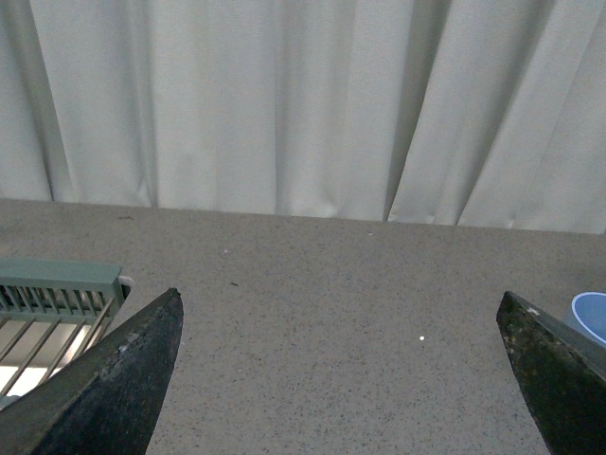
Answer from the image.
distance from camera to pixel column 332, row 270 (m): 0.55
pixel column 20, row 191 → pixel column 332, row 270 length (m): 0.56
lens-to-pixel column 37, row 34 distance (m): 0.52
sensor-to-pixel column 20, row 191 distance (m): 0.65
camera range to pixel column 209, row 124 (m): 0.58
